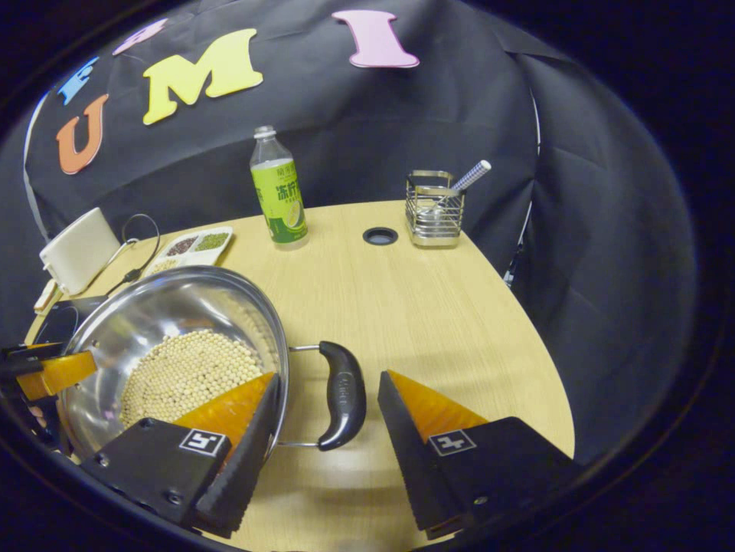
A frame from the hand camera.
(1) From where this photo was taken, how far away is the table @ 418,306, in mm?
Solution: 271 millimeters.
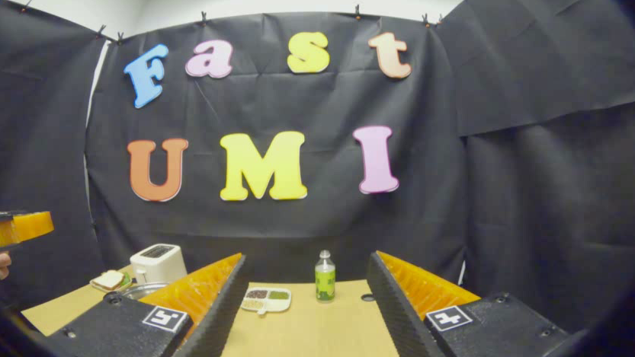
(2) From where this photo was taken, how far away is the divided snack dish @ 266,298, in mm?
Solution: 701 millimeters.
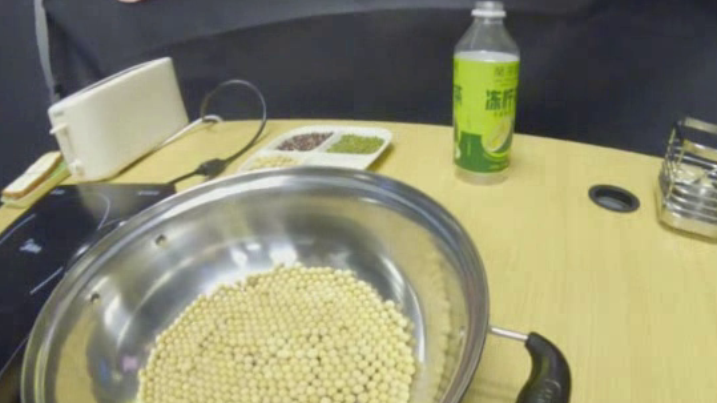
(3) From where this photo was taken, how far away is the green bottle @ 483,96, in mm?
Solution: 385 millimeters.
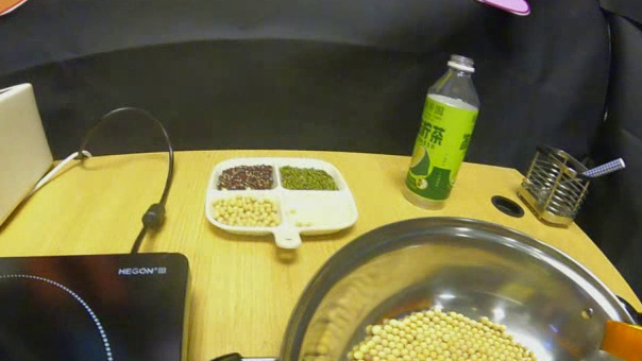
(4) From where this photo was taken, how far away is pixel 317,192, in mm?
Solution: 365 millimeters.
